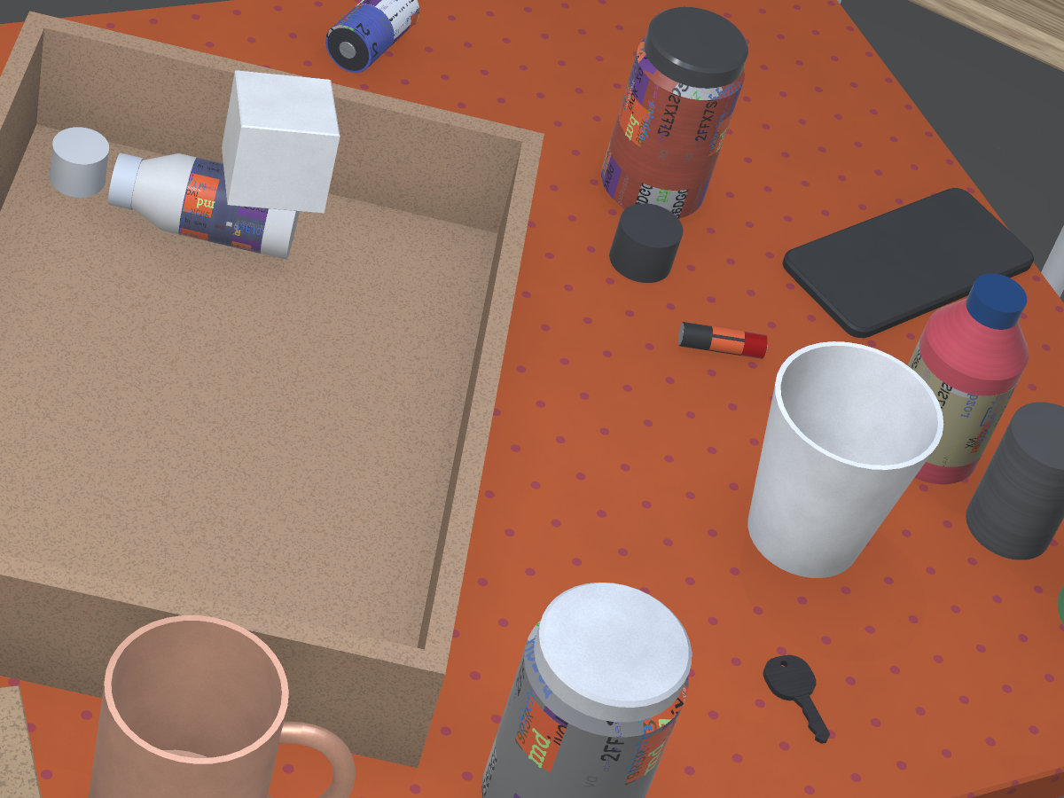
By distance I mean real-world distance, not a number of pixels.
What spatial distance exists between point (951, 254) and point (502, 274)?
337 millimetres

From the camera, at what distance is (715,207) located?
1.54 meters

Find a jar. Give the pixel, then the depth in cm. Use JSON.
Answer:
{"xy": [676, 111], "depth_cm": 144.9}

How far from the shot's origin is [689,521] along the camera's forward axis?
1.35 metres

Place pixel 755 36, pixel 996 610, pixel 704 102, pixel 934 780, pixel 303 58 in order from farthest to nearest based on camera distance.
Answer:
pixel 755 36
pixel 303 58
pixel 704 102
pixel 996 610
pixel 934 780

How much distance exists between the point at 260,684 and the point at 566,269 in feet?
1.41

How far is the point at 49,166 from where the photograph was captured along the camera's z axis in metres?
1.44

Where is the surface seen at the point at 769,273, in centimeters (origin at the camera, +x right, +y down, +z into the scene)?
(14.3, -7.6, 150.5)

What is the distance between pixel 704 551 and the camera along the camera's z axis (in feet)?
4.39

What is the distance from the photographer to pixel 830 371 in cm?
132.8

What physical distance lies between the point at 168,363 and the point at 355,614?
191mm

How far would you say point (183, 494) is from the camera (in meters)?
1.29

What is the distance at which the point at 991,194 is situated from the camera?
114.95 inches

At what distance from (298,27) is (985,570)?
1.817 feet

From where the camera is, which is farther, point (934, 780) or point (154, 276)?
point (154, 276)

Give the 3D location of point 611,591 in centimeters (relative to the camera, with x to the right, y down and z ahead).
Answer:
(3.6, 8.8, 113.5)

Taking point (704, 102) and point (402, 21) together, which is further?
point (402, 21)

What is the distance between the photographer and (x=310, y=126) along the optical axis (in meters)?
1.35
